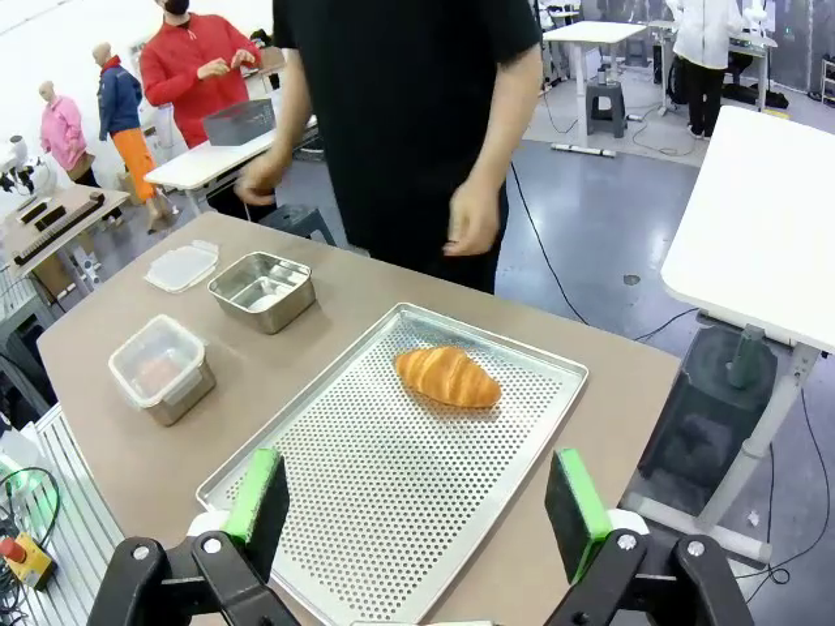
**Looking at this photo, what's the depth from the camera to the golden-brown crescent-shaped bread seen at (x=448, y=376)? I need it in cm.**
around 54.0 centimetres

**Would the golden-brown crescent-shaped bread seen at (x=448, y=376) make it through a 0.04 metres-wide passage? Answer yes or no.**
no

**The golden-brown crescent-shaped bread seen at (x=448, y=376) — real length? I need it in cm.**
around 12.9 centimetres

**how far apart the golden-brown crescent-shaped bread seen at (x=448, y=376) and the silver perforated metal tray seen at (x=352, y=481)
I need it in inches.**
around 6.4 inches

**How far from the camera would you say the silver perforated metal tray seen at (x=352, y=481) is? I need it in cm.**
around 50.1 centimetres

